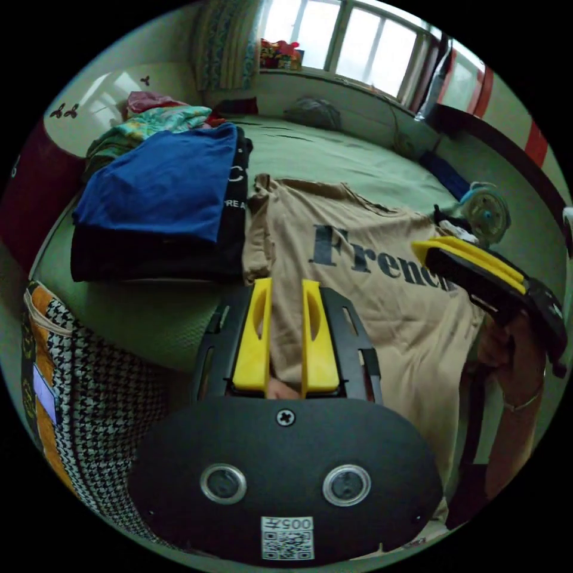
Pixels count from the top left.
the spot at 204,173 depth value: 11 in
the spot at 165,173 vs the spot at 373,253 farther: the spot at 373,253
distance from the spot at 204,173 to the spot at 373,253: 18 in
